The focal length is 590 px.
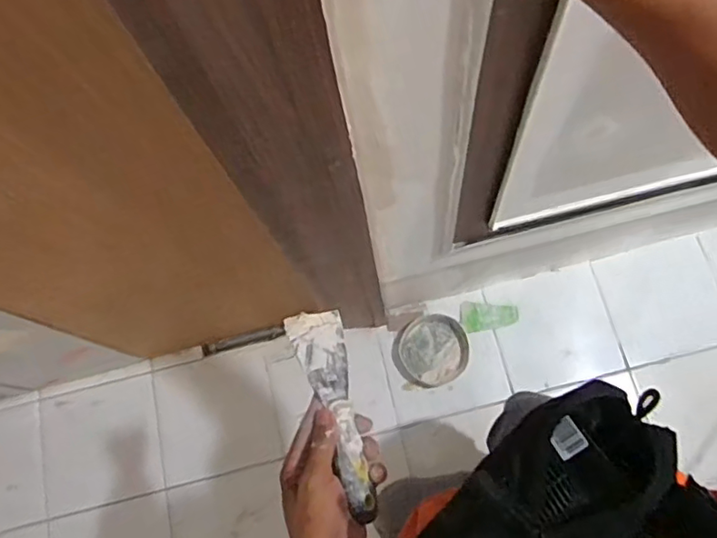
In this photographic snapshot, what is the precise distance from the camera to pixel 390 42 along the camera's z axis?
0.56 metres

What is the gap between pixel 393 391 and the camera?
153.7 centimetres

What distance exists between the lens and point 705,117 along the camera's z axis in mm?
353

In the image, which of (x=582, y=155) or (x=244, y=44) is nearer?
(x=244, y=44)

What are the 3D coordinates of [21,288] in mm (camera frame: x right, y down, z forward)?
(-607, 35, 1092)

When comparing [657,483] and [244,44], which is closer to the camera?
[657,483]

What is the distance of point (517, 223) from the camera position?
43.02 inches

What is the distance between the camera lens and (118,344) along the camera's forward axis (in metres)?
1.43

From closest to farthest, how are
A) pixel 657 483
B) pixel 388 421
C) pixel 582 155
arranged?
pixel 657 483 → pixel 582 155 → pixel 388 421

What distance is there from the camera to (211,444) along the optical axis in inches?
63.03

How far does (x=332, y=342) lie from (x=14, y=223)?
0.60m

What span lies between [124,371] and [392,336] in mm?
730

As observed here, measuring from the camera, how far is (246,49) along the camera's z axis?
0.49 meters

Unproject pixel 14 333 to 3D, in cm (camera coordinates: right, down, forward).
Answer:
(-76.4, 14.3, 134.8)

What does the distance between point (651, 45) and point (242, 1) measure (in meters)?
0.28

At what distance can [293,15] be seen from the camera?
1.498 feet

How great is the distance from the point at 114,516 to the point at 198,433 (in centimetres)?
29.1

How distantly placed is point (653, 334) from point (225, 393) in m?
1.15

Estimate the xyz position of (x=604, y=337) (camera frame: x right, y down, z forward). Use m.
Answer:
(0.663, 0.185, 1.547)

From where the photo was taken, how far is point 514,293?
5.165ft

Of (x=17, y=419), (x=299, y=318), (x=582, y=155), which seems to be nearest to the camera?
(x=299, y=318)

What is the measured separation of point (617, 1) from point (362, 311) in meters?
1.02
